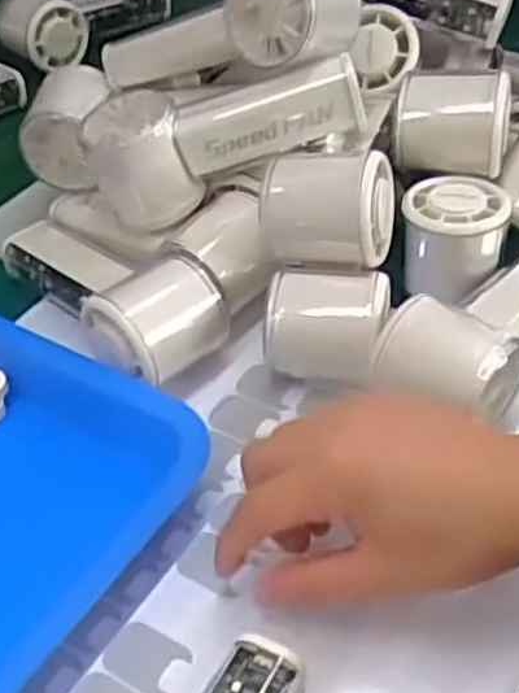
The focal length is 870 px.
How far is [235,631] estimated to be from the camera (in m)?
0.358

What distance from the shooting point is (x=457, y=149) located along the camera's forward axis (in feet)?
1.613

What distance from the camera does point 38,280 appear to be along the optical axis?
50.9 centimetres

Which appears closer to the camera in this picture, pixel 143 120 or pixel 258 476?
pixel 258 476

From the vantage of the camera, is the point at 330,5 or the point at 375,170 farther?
the point at 330,5

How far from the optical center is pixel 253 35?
1.559 feet

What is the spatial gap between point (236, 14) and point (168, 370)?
19.5 cm

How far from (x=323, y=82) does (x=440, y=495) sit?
25.5 centimetres

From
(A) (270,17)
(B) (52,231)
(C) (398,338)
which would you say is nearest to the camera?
(C) (398,338)

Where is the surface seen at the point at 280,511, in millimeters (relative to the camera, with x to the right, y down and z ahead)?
(8, 63, 325)

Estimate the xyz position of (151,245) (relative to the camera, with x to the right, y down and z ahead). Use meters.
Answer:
(-0.062, -0.057, 0.503)

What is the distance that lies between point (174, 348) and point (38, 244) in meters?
0.117

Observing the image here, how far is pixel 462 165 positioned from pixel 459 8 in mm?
127

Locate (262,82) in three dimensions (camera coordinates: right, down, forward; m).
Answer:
(0.002, -0.140, 0.470)

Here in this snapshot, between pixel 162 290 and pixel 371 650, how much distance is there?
0.683ft

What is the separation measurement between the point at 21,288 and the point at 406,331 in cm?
24.4

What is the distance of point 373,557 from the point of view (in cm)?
31.1

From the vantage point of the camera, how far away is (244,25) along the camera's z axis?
18.70 inches

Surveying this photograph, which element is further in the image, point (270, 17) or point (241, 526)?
point (270, 17)

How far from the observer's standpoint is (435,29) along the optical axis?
22.34 inches

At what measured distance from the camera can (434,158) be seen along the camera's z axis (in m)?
0.500

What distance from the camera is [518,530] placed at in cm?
30.9

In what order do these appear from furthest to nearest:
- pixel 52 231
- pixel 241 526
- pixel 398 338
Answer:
pixel 52 231 → pixel 398 338 → pixel 241 526
